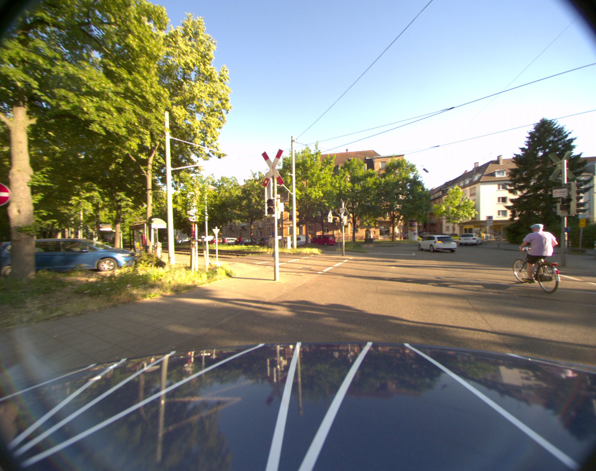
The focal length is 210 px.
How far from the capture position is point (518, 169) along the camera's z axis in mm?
26176

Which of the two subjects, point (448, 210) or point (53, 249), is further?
point (448, 210)

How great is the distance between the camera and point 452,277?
7.78 meters

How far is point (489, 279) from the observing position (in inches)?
280

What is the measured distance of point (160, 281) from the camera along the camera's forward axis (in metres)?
6.97

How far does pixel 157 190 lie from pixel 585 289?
23.5 meters

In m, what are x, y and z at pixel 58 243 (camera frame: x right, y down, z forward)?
(-10.20, 0.24, 8.88)

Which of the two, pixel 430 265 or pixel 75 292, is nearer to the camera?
pixel 75 292

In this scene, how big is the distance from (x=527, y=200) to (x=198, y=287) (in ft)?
117

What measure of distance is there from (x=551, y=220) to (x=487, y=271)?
2437cm

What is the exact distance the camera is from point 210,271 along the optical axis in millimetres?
9077

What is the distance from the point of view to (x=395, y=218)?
130ft

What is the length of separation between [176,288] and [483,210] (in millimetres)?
57781

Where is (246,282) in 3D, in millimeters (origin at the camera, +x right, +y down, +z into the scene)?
(-1939, 1661, 7698)

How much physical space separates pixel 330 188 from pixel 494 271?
18.0 metres

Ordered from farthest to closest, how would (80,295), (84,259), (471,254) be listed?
(471,254)
(84,259)
(80,295)

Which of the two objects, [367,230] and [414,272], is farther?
[367,230]

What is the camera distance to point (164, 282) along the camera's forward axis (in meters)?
7.10

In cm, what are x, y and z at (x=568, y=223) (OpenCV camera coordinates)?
(2650, -140, 2061)

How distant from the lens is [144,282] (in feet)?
22.0

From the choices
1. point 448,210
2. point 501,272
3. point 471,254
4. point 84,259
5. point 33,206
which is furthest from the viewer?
point 448,210

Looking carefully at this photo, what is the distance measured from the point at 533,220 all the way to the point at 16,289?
3806 cm

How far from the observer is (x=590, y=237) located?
19.1 m
